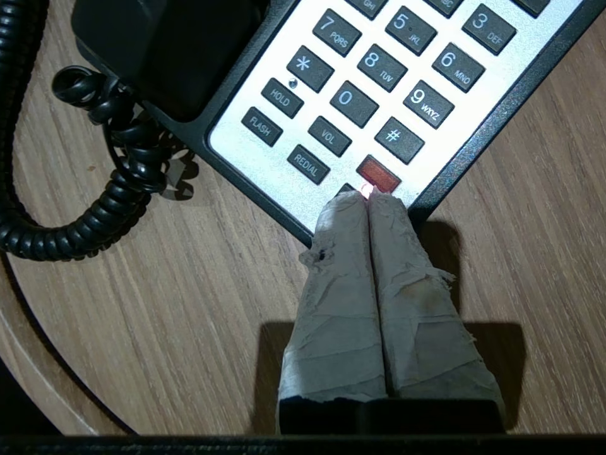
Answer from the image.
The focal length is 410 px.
distance camera the spot at pixel (468, 191)
I need it in centimetres.
17.3 cm
Can the camera see the red key right now?
yes
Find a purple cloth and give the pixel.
no purple cloth visible
Give the pixel coordinates of any keys.
(381, 69)
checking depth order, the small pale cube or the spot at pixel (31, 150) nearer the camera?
not in frame
